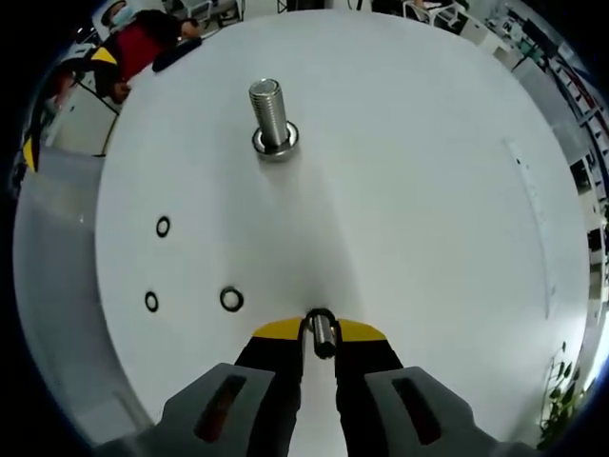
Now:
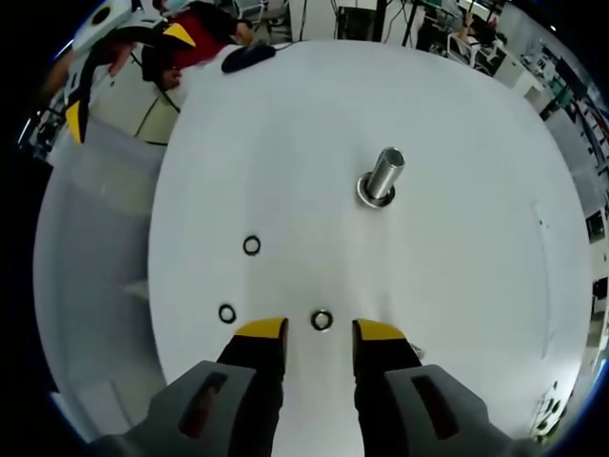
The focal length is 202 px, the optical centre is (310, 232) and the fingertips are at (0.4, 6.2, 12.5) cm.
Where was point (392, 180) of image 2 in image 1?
[281, 117]
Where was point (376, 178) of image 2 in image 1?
[263, 122]
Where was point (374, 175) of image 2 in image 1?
[260, 119]
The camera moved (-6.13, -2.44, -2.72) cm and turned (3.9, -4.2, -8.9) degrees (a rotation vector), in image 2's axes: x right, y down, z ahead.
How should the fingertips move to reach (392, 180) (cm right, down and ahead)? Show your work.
Same point in image 1: (281, 117)
Lens distortion: too large to triangulate
Depth ≈ 14.1 cm
Right of the camera ≈ 6.2 cm
Down from the camera ≈ -4.0 cm
Offset = (right, down, depth) - fingertips = (6.2, -4.0, 14.1) - (0.4, 6.2, 12.5) = (5.8, -10.2, 1.6) cm
Would the fingertips close on that exact spot? no
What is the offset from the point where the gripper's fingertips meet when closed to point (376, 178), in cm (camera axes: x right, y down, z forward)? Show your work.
Same point in image 1: (263, 122)
Lens distortion: too large to triangulate
Depth ≈ 14.7 cm
Right of the camera ≈ 5.1 cm
Down from the camera ≈ -4.2 cm
Offset = (right, down, depth) - fingertips = (5.1, -4.2, 14.7) - (0.4, 6.2, 12.5) = (4.7, -10.4, 2.2) cm
Would the fingertips close on that exact spot? no
